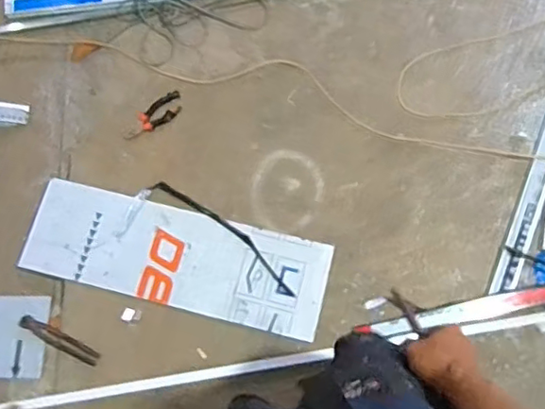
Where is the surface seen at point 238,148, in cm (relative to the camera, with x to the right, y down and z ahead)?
(-8.6, -14.3, 149.7)

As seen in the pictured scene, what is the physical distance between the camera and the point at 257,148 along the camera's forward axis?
1.487m

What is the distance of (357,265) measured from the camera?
141.3 cm

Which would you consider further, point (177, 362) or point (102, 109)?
point (102, 109)

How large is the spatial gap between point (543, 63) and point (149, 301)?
117.5 centimetres

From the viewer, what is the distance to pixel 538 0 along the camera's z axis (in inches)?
61.64

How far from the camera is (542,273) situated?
1368 mm

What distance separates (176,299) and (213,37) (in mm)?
704

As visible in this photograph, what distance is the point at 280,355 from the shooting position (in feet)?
4.499

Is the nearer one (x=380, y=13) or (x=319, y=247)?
(x=319, y=247)

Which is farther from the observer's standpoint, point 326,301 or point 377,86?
point 377,86

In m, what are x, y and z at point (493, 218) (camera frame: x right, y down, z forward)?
(0.535, 0.034, 1.417)

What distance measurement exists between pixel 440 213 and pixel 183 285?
0.647 metres

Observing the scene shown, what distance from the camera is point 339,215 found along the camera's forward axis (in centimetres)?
143.7

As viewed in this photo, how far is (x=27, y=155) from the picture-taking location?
1.557 m

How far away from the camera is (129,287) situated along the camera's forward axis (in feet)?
4.641

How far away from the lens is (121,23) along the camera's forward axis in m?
1.637

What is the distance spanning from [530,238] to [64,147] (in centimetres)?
119.8

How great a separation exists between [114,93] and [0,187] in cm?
37.7

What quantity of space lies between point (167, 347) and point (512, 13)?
49.08 inches

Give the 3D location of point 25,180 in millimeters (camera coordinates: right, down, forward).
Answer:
(-639, -62, 1537)
